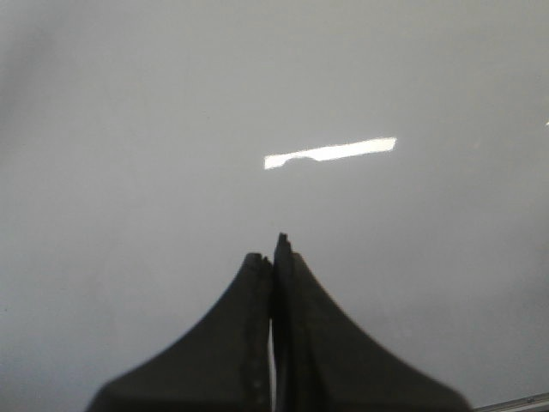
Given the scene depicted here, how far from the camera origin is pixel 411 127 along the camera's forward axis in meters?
0.441

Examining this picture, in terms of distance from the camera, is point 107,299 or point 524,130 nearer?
point 107,299

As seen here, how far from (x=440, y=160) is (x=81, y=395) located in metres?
0.429

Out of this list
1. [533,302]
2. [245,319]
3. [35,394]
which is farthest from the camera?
[533,302]

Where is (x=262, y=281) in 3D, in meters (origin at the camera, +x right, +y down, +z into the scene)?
(-0.003, 0.024, 0.105)

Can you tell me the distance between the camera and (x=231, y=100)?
1.412ft

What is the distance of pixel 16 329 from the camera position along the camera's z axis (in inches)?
16.03

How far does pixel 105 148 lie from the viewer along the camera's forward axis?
0.420 meters

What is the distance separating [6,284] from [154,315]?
0.471 ft

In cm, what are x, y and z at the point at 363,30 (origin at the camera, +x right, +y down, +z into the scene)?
(9.2, -16.4, 44.3)

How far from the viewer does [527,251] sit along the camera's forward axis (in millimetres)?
444

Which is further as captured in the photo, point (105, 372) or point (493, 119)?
point (493, 119)

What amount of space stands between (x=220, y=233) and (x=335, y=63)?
0.212 metres

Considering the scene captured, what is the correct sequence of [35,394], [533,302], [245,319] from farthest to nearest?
[533,302], [35,394], [245,319]

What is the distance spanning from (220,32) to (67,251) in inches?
10.47

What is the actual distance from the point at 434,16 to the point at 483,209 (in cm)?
20.8

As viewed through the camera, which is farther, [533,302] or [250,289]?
[533,302]

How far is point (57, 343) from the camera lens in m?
0.410

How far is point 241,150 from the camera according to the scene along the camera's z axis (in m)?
0.429

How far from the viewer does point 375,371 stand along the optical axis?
0.065m

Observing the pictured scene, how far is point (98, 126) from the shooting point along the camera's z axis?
16.53 inches

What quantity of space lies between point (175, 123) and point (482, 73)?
32.5cm

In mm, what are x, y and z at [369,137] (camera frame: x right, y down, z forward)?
(98, -51, 439)
